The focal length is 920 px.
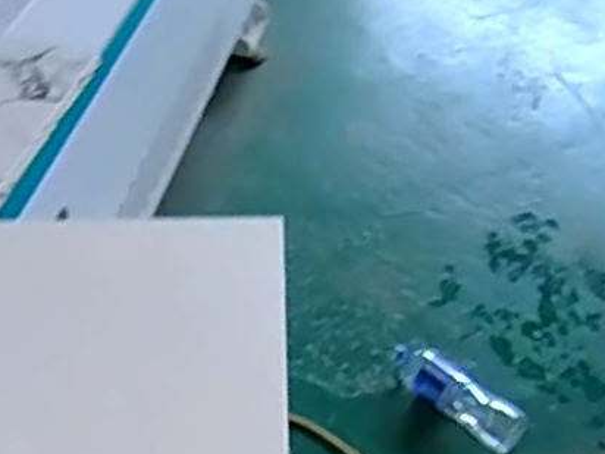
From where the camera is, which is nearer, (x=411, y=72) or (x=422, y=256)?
(x=422, y=256)

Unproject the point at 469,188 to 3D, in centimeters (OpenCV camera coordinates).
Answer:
(40.4, -9.3, 222.3)

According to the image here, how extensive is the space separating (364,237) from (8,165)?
4.028ft

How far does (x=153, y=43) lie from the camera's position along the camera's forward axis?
1.646 m

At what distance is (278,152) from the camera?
243.2 cm

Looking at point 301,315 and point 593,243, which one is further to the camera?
point 593,243

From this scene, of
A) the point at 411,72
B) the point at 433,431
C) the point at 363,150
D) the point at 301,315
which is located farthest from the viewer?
the point at 411,72

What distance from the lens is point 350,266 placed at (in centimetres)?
203.2

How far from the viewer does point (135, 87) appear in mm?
1605

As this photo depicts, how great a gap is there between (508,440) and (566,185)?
768 millimetres

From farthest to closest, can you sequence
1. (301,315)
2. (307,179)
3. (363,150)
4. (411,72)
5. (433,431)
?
(411,72) → (363,150) → (307,179) → (301,315) → (433,431)

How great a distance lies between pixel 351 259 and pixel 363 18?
3.179ft

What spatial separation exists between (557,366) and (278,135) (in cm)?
98.1

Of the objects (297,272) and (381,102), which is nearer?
(297,272)

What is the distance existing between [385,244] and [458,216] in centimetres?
21.0

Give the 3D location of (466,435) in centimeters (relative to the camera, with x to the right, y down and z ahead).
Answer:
(30.8, 39.2, 171.0)

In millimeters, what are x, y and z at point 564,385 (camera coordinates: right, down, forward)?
(525, 318, 1817)

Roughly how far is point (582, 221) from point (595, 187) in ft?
0.367

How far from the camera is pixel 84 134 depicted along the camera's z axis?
1.452m

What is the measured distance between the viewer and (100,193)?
147.5 centimetres

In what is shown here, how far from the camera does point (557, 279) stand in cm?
202.6

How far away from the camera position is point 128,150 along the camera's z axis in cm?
159.1

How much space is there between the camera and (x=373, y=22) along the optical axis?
2722mm
